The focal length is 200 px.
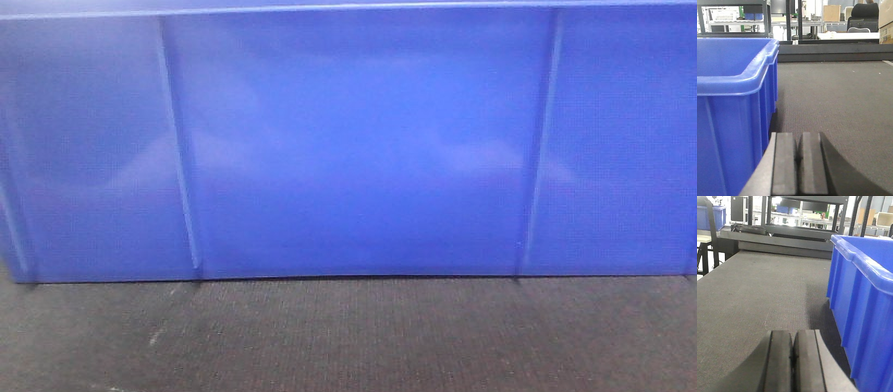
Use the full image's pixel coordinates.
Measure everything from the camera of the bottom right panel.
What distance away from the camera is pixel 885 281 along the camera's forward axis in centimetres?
19.4

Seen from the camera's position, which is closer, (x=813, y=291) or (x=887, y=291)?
(x=887, y=291)

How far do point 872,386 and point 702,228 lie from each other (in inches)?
66.11

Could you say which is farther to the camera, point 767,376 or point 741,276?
point 741,276

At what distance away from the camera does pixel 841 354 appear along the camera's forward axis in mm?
345

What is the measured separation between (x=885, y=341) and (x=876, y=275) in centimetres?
7.1

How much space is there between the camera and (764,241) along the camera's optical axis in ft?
3.316

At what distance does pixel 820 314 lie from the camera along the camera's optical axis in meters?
0.469

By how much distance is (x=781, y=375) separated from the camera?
0.073 meters

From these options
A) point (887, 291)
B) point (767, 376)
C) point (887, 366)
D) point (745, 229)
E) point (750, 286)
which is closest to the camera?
point (767, 376)

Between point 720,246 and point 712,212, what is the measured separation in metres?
0.341

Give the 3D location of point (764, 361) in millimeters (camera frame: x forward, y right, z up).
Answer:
(79, -12, -26)

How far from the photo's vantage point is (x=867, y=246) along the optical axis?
0.501 m

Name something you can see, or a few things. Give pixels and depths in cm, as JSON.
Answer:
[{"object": "wide conveyor belt", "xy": [745, 302], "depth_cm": 48.5}]

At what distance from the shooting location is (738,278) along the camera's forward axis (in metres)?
0.631

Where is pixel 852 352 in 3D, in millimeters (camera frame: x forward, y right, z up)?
(312, 85, -88)

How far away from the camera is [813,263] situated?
0.895m
